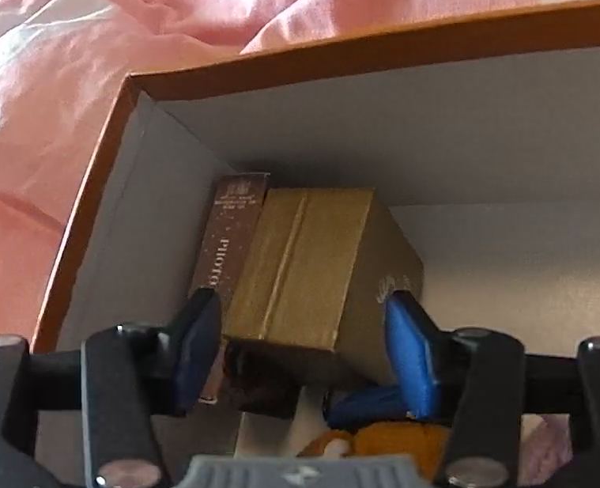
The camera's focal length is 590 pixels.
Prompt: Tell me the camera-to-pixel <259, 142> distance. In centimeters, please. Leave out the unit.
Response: 21.6

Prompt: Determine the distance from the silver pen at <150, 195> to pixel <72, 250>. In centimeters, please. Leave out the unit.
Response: no silver pen visible

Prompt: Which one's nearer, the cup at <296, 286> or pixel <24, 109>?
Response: not visible

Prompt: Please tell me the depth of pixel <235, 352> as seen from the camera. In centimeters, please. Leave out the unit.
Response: 20.6

